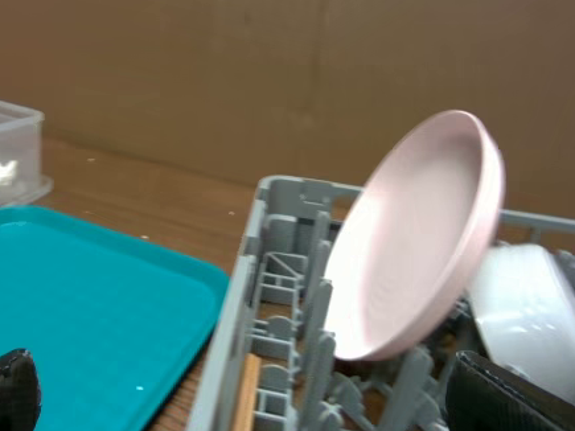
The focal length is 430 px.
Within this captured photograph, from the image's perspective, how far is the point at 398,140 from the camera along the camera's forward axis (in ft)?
1.89

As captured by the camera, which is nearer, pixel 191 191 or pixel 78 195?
pixel 78 195

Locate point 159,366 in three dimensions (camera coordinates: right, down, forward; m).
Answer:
(-0.097, 0.114, 0.314)

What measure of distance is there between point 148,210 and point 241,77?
225 millimetres

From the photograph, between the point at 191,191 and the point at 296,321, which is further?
the point at 191,191

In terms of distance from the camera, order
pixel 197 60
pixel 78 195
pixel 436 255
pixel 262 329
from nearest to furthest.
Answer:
pixel 436 255 → pixel 262 329 → pixel 78 195 → pixel 197 60

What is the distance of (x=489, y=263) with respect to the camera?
0.30 metres

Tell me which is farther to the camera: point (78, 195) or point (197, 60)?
point (197, 60)

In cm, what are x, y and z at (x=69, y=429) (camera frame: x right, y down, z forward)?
(-13.8, 13.5, 25.6)

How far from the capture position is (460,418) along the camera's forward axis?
0.09 meters

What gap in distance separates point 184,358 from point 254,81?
0.40 metres

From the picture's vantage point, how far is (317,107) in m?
0.58

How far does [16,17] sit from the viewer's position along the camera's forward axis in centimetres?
63.9

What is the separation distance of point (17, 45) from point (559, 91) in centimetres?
77.4

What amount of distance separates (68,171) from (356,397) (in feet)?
1.71

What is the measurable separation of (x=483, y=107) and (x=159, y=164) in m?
0.46

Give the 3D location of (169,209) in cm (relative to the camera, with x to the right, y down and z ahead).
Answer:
(-15.4, -0.8, 54.7)

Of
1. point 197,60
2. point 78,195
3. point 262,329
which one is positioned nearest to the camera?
point 262,329

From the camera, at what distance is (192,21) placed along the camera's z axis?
0.58 meters

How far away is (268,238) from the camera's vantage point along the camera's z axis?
1.458ft

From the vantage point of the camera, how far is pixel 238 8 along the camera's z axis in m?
0.56

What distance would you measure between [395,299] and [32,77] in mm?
684

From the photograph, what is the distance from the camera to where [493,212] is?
22.9 cm
